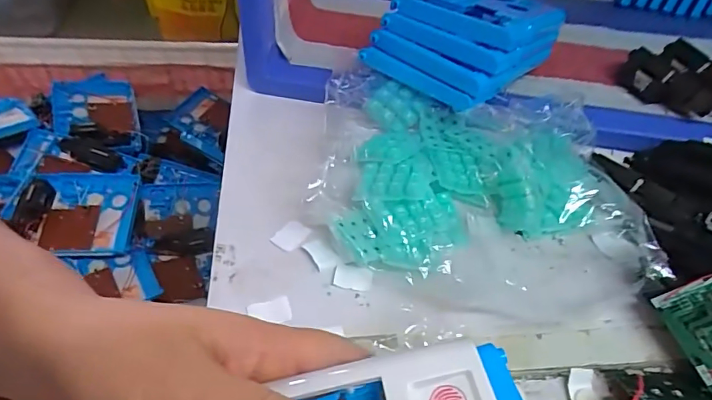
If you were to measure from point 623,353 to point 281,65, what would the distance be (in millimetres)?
408

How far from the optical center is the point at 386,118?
465 mm

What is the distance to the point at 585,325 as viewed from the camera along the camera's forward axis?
1.135 ft

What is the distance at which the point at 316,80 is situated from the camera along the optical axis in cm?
47.6

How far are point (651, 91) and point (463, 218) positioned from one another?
10.59 inches

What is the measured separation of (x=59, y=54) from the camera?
0.962 m

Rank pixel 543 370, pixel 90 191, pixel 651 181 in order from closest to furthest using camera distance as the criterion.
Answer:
pixel 543 370 < pixel 651 181 < pixel 90 191

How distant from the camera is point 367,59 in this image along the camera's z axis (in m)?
0.469

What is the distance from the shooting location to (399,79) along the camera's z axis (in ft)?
1.495

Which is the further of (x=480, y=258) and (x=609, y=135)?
(x=609, y=135)

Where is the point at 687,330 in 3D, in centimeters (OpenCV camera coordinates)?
(22.9, 9.0, 31.8)

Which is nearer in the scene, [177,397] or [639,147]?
[177,397]

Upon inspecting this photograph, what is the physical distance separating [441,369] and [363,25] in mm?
487

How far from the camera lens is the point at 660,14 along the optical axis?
634 millimetres

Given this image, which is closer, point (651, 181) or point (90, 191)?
point (651, 181)

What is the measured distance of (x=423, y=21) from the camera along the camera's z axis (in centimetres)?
45.3

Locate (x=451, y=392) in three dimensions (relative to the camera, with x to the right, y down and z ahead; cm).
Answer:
(3.7, 7.5, 17.9)

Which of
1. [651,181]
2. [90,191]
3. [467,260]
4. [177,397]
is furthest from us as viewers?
[90,191]

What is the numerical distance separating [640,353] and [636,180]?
0.156 meters

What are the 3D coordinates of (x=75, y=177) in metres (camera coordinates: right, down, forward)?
(-0.428, -0.034, 0.704)

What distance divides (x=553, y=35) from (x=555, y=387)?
0.356 m

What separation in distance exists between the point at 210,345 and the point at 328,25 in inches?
19.04

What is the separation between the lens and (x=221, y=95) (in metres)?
1.046
